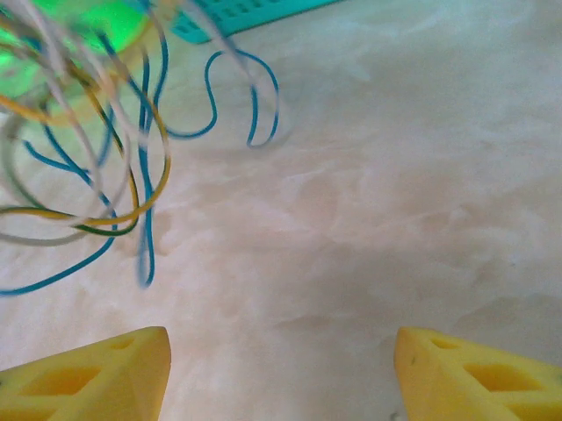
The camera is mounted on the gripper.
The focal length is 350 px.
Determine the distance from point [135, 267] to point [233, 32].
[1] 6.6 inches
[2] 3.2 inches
1
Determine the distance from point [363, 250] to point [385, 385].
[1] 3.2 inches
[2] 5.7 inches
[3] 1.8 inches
3
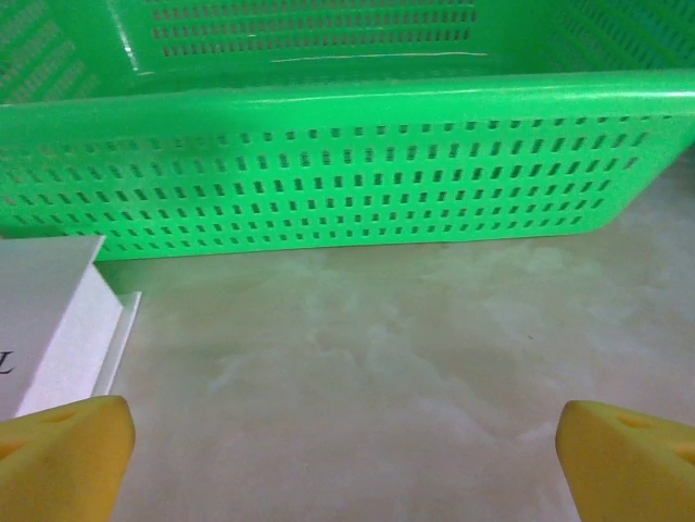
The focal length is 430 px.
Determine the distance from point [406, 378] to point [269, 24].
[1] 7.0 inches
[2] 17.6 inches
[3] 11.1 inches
3
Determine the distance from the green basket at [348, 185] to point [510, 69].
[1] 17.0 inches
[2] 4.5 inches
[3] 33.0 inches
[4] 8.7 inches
4
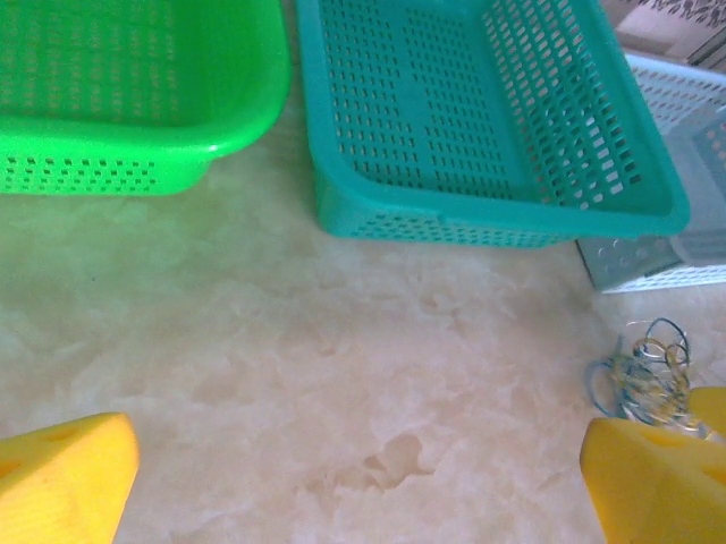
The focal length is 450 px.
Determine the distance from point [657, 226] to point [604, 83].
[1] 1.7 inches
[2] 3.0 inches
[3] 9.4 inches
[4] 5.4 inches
4
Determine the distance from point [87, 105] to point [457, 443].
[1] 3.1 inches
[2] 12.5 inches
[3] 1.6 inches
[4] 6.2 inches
2
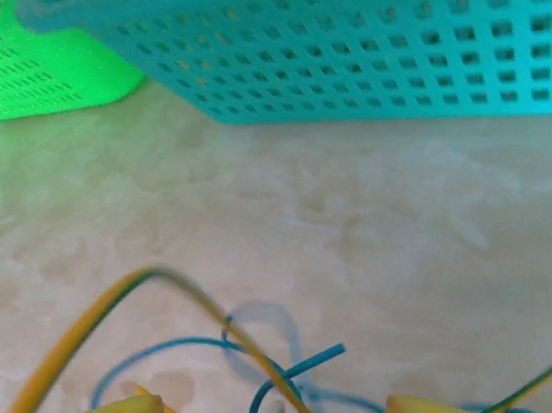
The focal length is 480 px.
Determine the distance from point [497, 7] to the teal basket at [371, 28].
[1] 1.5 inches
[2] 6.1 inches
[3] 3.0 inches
1
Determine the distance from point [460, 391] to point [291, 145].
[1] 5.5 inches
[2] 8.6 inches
1
